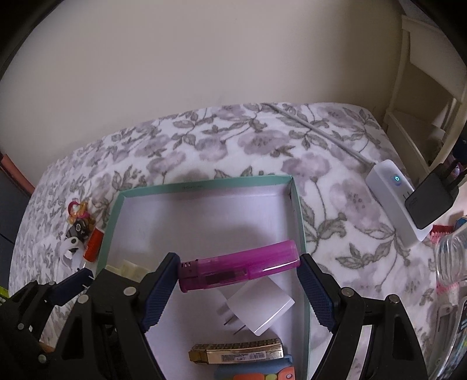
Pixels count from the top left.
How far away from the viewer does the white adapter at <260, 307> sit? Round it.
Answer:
0.13 meters
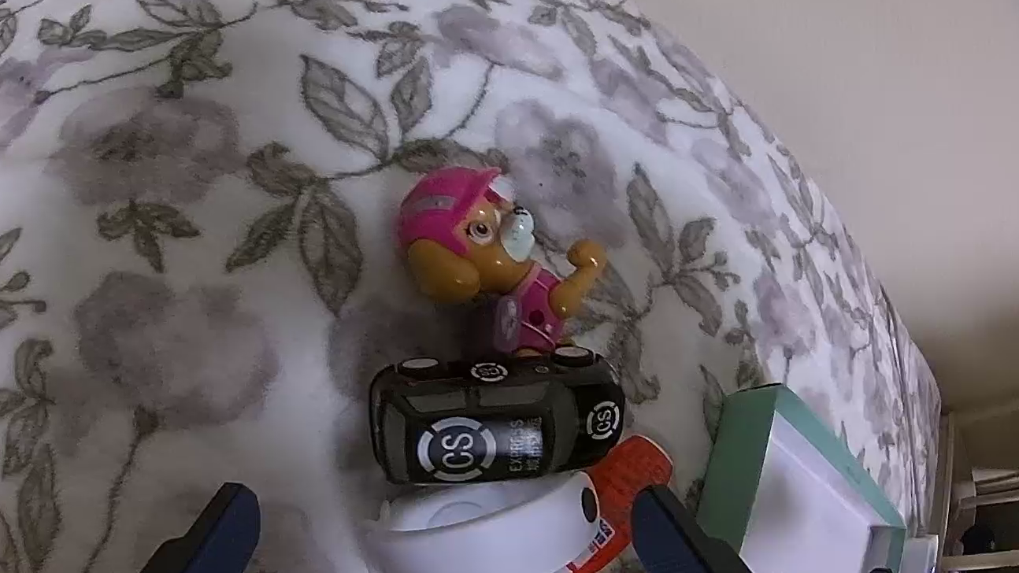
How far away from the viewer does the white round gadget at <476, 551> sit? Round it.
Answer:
0.10 meters
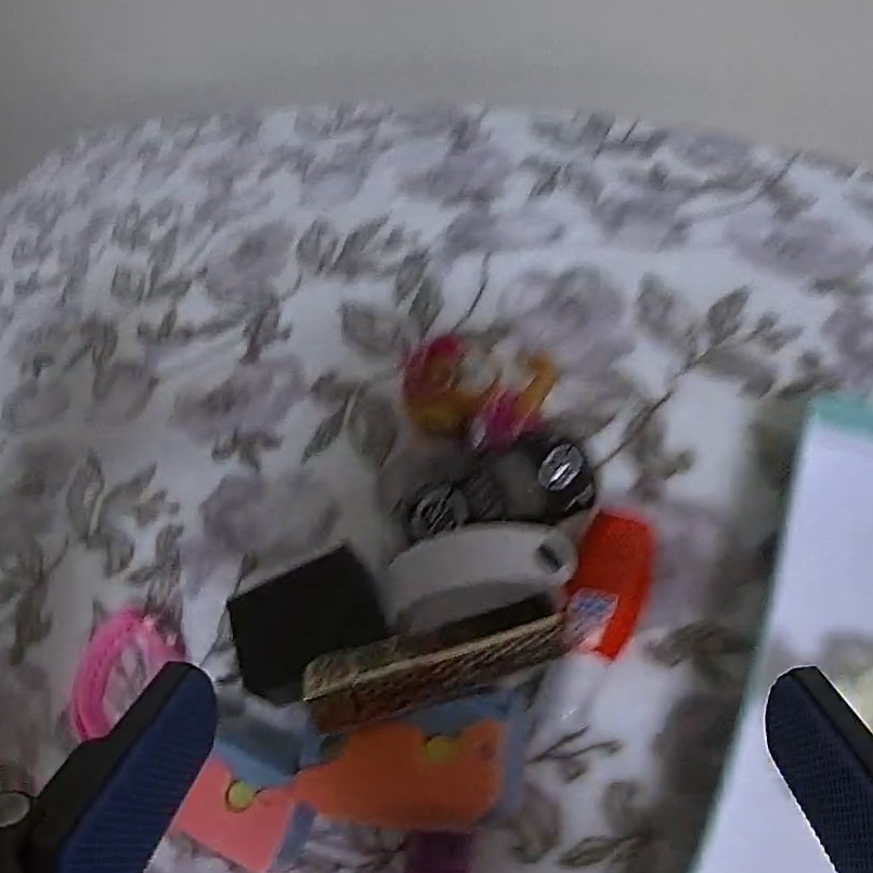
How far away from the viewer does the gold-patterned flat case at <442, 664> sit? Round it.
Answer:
0.19 meters
